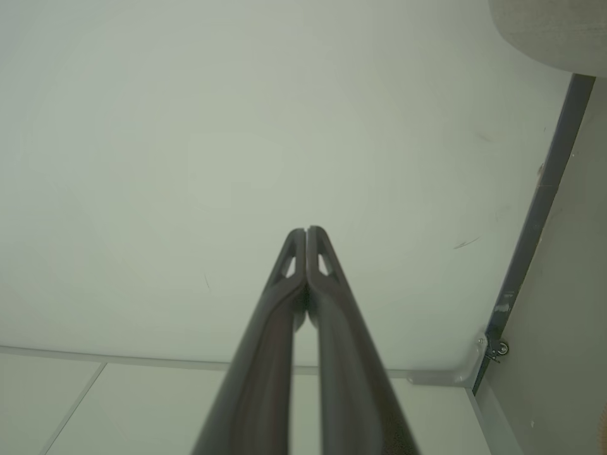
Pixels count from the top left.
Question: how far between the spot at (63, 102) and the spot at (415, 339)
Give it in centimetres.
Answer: About 108.9 cm apart.

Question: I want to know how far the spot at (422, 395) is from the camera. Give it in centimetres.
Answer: Roughly 94.5 cm.

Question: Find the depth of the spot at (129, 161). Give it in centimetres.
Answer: The depth is 69.3 cm.

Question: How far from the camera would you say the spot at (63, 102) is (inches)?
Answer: That's 24.8 in.

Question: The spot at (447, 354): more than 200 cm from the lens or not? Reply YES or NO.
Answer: NO

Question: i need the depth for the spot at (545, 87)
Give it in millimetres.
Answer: About 608 mm from the camera.

